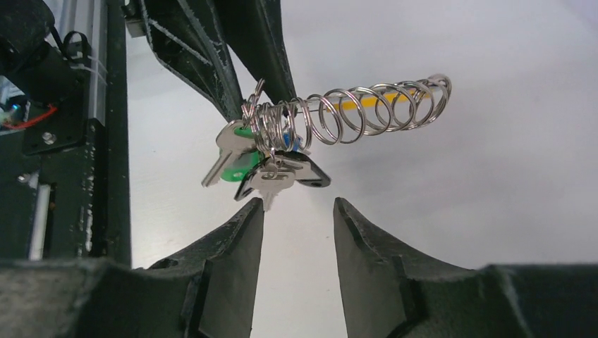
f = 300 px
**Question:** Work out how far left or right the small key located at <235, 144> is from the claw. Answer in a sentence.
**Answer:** The lateral offset of the small key located at <235, 144> from the gripper fingertips is 31 mm to the left.

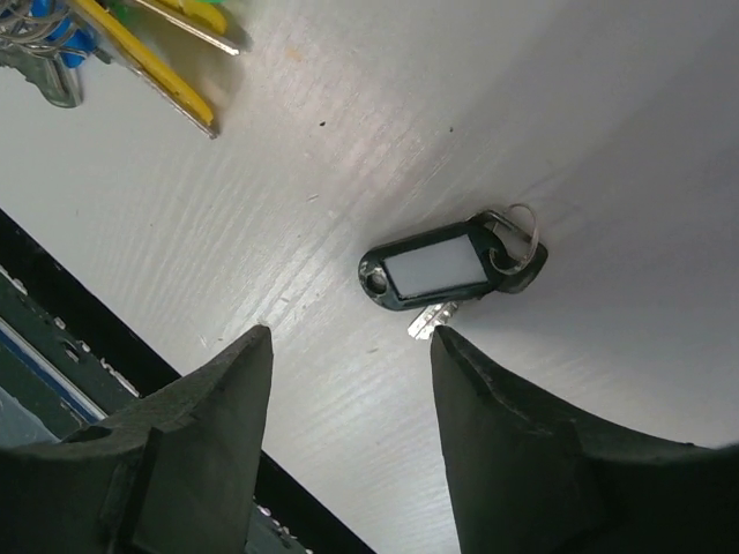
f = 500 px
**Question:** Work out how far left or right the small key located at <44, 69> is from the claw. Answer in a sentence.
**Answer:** The lateral offset of the small key located at <44, 69> from the gripper fingertips is 106 mm to the left.

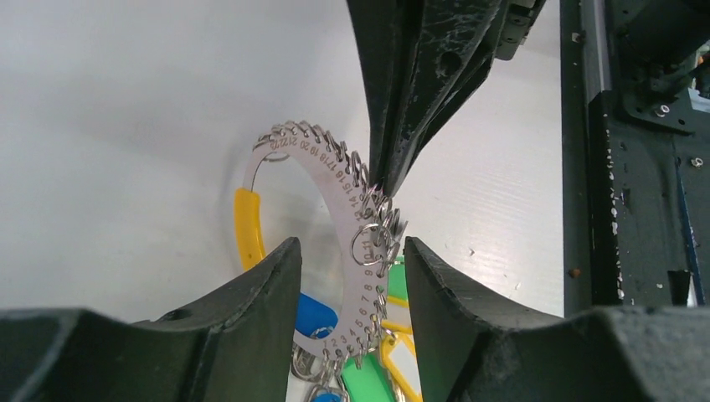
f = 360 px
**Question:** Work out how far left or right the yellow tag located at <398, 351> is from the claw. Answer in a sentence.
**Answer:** The lateral offset of the yellow tag located at <398, 351> from the gripper fingertips is 27 mm to the right.

